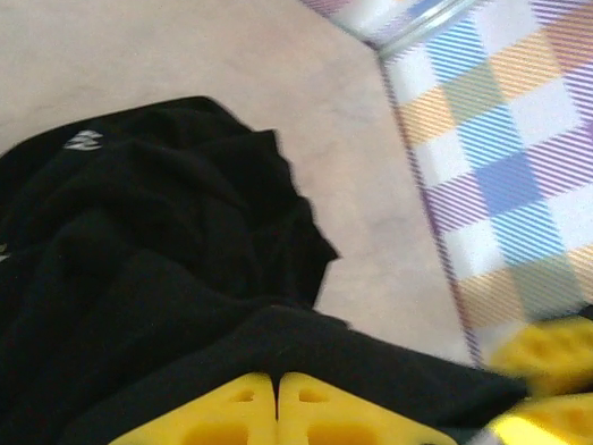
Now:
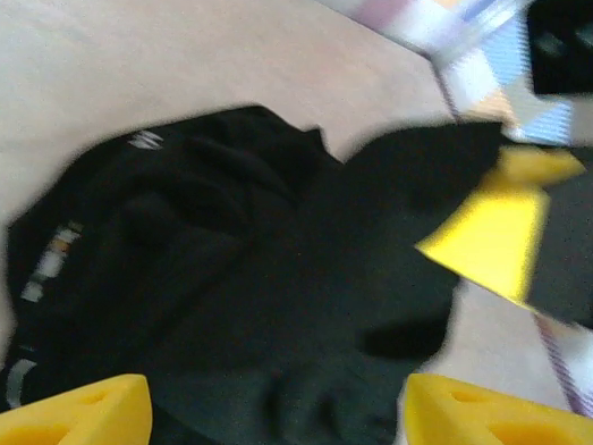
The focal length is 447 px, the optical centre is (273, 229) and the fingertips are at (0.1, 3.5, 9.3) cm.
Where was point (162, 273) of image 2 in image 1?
[107, 310]
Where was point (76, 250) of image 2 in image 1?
out of view
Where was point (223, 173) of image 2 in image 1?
[172, 181]
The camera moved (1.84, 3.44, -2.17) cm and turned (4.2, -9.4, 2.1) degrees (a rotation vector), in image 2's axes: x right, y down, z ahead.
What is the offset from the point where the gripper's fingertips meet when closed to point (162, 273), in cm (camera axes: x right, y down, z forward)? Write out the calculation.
In image 1: (107, 310)
Lens distortion: small
Corrected for the turn = (107, 310) rotated by (-4.2, 9.4, -2.1) degrees = (188, 345)
Shift in y = 345 - 273 = 72 px
Pixels from centre = 345 - 229 = 116 px
Depth = (focal length * move down - pixels from centre * move ahead) / shift = (447 * 3.44 - 116 * (-2.17)) / 72 = (1537.68 - (-251.72)) / 72 = 1789.4 / 72 = 24.9 cm
Right of the camera = (x - centre x) * depth / focal length = (162 - 273) * 24.9 / 447 = -6.2 cm
Down from the camera = (y - centre y) * depth / focal length = (273 - 229) * 24.9 / 447 = 2.5 cm
From the fingertips = (right, down, depth) - fingertips = (-6.2, 2.5, 24.9) - (0.1, 3.5, 9.3) = (-6.3, -1.0, 15.6) cm
Is that point where the fingertips would close? no
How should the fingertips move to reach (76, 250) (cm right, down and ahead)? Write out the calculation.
In image 1: out of view, so can't triangulate
Depth by eye: about 25.7 cm
Right of the camera = (x - centre x) * depth / focal length = (76 - 273) * 25.7 / 447 = -11.3 cm
Down from the camera = (y - centre y) * depth / focal length = (250 - 229) * 25.7 / 447 = 1.2 cm
From the fingertips = (right, down, depth) - fingertips = (-11.3, 1.2, 25.7) - (0.1, 3.5, 9.3) = (-11.4, -2.3, 16.4) cm
Is that point where the fingertips would close? no
